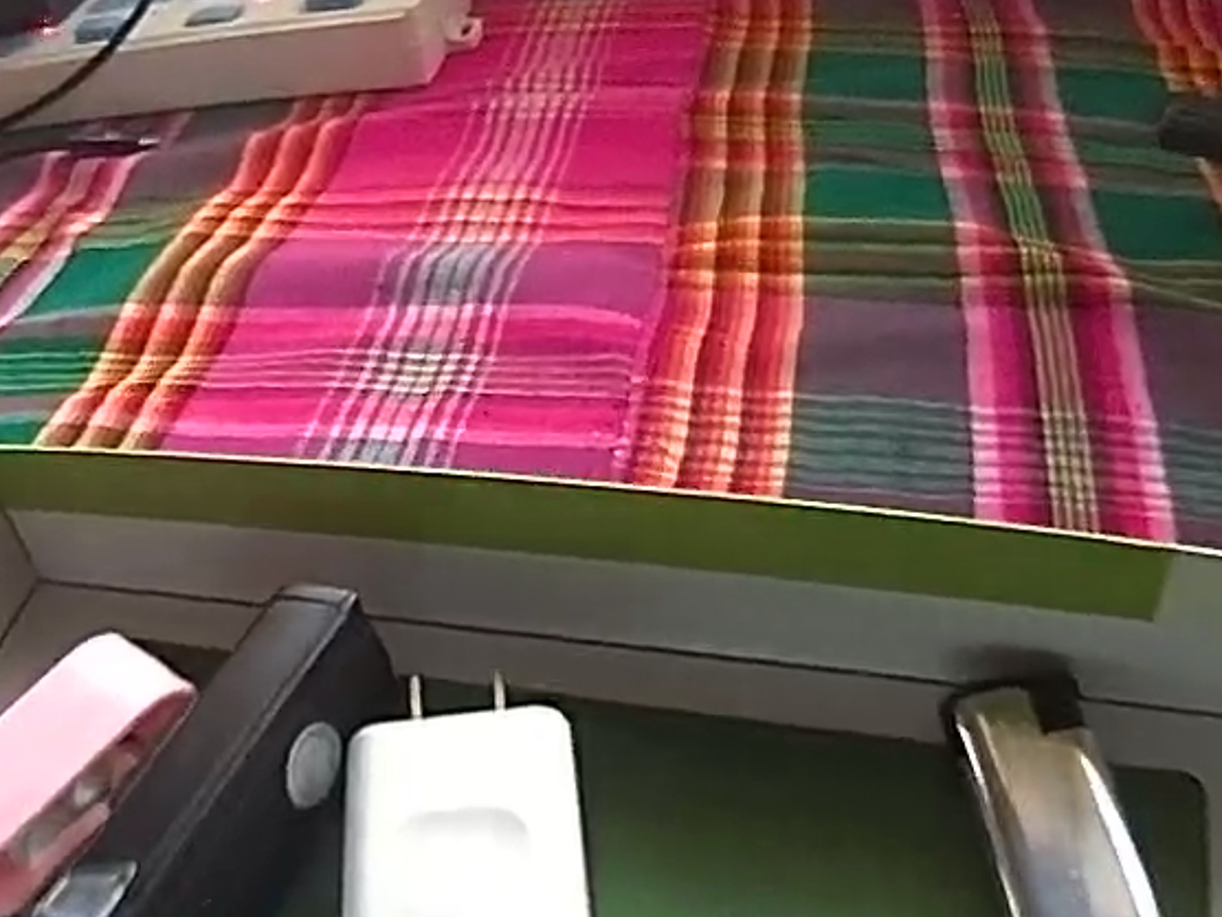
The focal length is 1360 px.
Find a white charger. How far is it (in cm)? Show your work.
Pixel: (469, 860)
Edge pixels: (341, 882), (586, 859)
Size in pixels = sqrt((586 - 341)**2 + (882 - 859)**2) = 246 px
Physical size ~ 3.3 cm
Distance = focal length * physical size / size in pixels = 1360 * 3.3 / 246 = 18.2 cm
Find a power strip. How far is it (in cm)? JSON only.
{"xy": [148, 38], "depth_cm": 40.0}
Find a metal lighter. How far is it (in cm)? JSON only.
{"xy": [1082, 902], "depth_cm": 16.7}
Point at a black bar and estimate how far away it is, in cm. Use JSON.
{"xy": [249, 808], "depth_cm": 18.8}
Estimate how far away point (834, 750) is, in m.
0.20
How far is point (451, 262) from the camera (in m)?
0.32
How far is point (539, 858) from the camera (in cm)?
17.6
